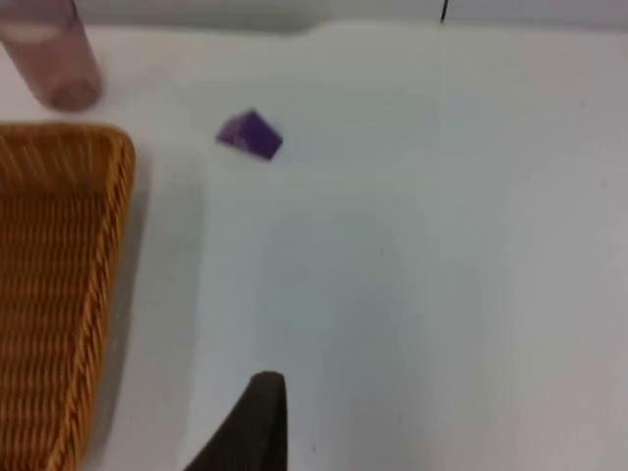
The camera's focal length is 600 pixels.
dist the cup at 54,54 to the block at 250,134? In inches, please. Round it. 7
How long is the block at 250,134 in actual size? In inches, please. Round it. 2
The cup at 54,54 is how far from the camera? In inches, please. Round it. 20
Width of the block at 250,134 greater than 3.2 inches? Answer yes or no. No.
